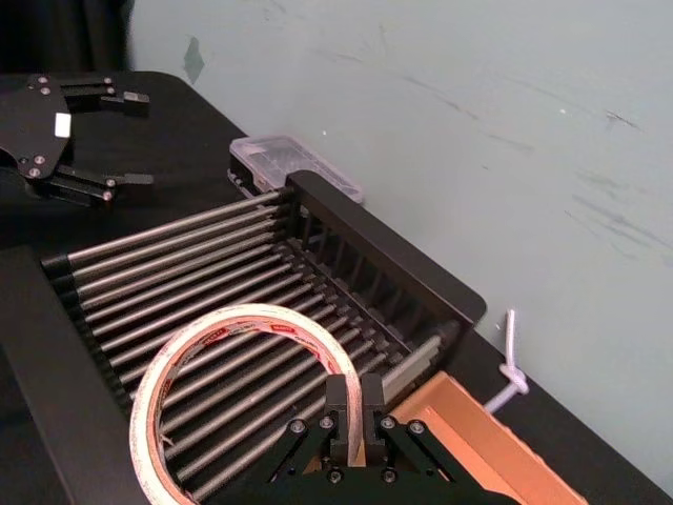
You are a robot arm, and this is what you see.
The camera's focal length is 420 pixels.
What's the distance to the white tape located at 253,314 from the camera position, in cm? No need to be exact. 19cm
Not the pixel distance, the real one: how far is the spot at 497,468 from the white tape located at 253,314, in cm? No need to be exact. 23cm
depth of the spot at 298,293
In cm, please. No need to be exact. 38cm
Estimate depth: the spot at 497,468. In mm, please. 299mm
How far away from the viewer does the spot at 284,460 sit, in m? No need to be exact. 0.14m
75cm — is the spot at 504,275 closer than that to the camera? Yes
